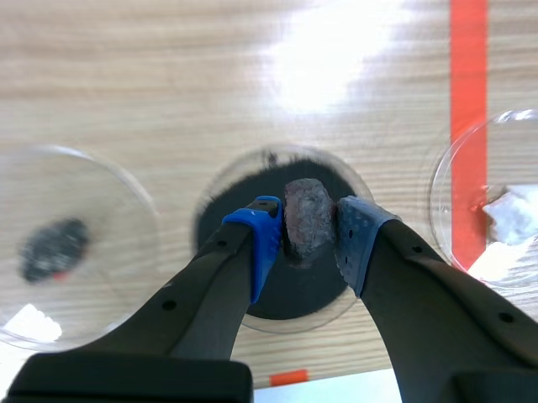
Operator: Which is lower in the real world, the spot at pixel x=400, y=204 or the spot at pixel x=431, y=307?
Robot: It's the spot at pixel x=400, y=204.
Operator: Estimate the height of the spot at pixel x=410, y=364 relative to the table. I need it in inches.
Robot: It's 3.3 inches up.
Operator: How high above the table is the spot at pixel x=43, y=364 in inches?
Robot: It's 4.8 inches up.
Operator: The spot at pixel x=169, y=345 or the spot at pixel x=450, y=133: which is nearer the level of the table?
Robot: The spot at pixel x=450, y=133 is lower.
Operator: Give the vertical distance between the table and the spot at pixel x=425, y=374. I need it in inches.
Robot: It's 3.7 inches up.
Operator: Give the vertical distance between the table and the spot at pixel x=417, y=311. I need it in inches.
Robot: It's 3.5 inches up.
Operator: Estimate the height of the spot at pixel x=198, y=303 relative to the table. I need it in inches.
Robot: It's 3.8 inches up.
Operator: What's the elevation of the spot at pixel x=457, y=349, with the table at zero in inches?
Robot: Its height is 4.1 inches.
